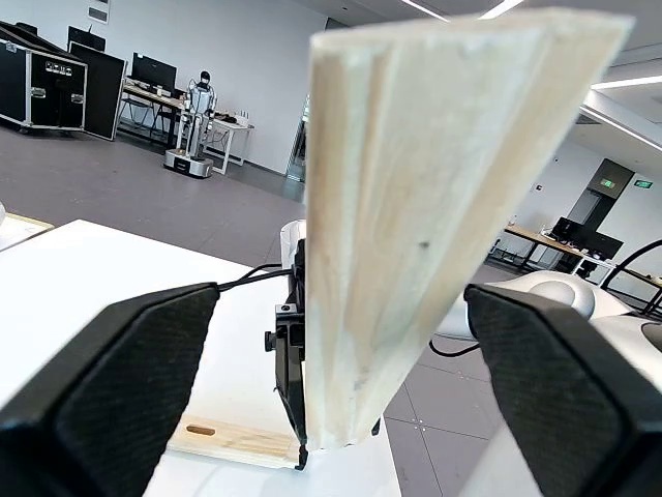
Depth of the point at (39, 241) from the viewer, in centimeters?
58
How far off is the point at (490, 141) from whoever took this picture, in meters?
0.06
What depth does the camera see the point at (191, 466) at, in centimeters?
34
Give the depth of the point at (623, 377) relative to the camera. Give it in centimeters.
5
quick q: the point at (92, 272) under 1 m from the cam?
yes
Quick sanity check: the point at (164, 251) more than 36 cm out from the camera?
yes
